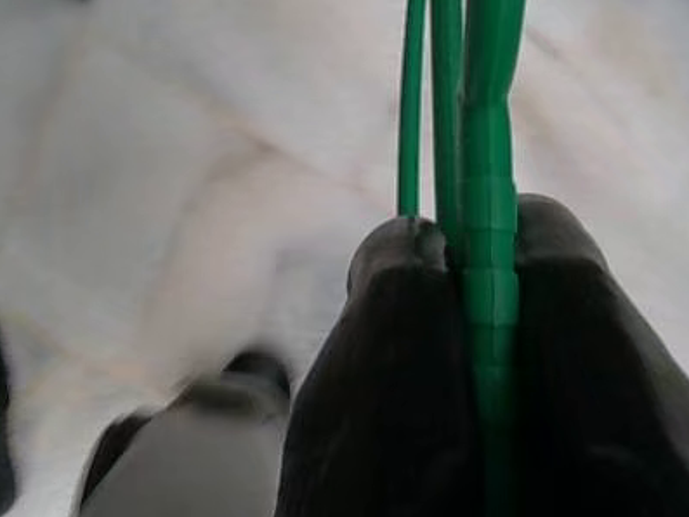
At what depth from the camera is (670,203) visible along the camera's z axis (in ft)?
2.116

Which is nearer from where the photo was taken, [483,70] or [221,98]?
[483,70]

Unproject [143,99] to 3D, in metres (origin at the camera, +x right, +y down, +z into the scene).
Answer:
(-0.175, -0.139, 0.617)

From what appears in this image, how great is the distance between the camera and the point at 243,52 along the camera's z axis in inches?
24.43

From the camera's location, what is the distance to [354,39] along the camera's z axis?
2.050 feet

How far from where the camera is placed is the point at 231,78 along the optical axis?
621mm

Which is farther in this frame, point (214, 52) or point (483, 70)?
point (214, 52)

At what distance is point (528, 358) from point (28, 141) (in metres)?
0.631

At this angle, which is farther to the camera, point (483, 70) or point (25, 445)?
point (25, 445)

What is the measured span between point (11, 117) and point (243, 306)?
258mm

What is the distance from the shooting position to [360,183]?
2.062ft

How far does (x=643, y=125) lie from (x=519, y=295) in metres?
0.641

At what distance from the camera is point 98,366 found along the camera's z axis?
62.1 centimetres

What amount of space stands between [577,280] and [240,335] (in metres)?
0.575

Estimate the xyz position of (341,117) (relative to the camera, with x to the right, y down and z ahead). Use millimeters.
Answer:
(-2, -126, 626)

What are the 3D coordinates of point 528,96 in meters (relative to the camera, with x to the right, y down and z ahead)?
(0.167, -0.147, 0.632)

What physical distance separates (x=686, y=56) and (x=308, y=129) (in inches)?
14.03

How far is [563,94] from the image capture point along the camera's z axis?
0.635m

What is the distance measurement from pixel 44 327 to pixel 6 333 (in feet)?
0.108

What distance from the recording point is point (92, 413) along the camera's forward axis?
24.49 inches

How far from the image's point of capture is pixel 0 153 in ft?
2.009
